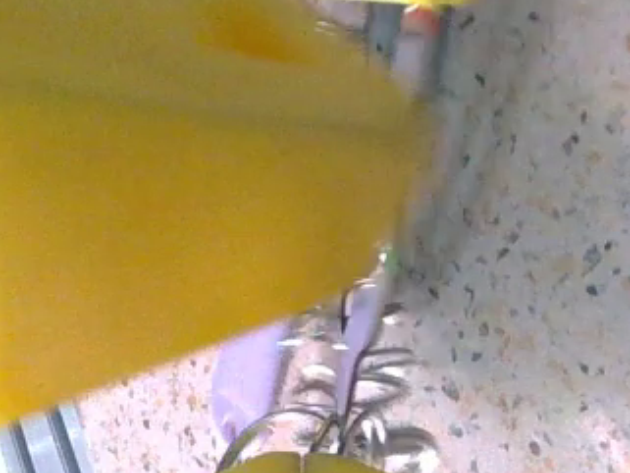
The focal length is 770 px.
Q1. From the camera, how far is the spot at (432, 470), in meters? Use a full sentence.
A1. The z-distance from the camera to the spot at (432, 470) is 0.165 m.

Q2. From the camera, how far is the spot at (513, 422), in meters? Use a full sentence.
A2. The z-distance from the camera to the spot at (513, 422) is 0.153 m.

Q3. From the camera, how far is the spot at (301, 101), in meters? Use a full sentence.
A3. The z-distance from the camera to the spot at (301, 101) is 0.038 m.

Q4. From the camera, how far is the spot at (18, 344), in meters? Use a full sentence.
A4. The z-distance from the camera to the spot at (18, 344) is 0.037 m.

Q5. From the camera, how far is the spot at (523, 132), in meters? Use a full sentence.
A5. The z-distance from the camera to the spot at (523, 132) is 0.152 m.

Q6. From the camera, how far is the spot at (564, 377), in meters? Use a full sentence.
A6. The z-distance from the camera to the spot at (564, 377) is 0.146 m.

